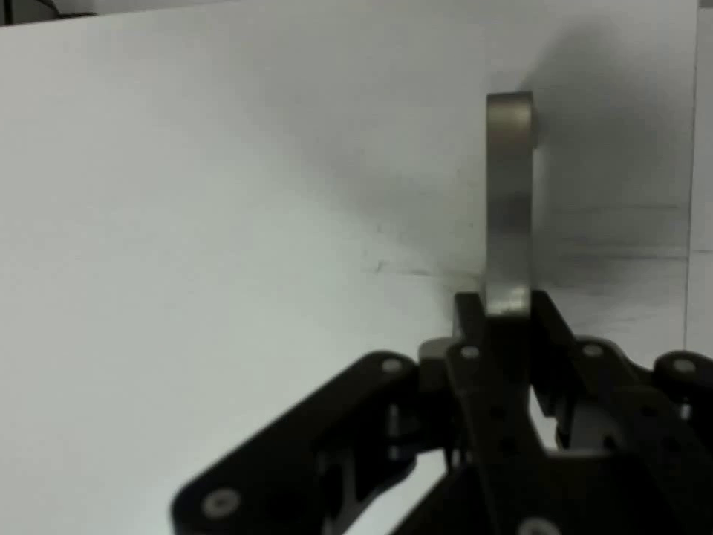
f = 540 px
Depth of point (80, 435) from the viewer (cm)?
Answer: 25cm
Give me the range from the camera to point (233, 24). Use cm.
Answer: 22cm
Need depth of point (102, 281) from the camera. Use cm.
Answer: 24cm
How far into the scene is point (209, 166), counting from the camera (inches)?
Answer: 9in
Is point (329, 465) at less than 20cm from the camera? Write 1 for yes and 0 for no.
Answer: 1
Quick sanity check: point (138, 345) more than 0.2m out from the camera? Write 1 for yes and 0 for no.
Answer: 1
